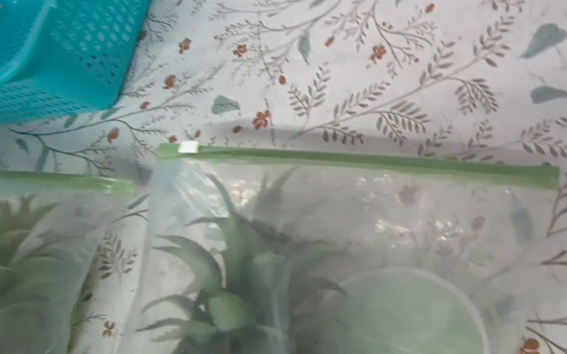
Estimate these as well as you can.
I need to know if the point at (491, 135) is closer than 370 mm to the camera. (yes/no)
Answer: Yes
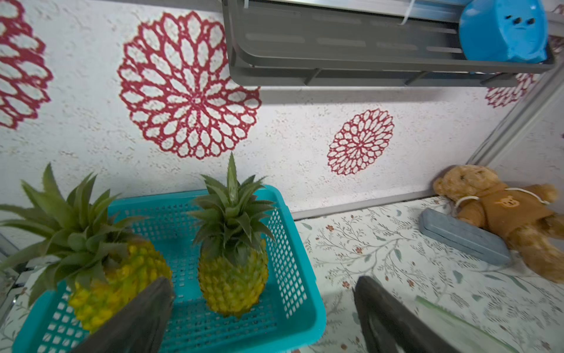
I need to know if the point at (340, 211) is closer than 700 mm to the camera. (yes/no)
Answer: Yes
